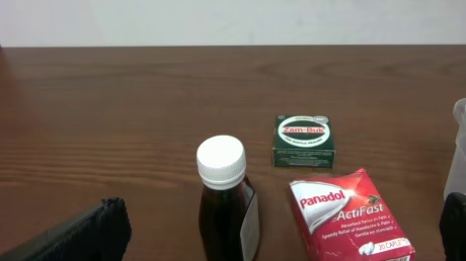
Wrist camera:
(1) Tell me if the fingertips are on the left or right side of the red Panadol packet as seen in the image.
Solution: left
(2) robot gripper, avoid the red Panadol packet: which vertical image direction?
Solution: up
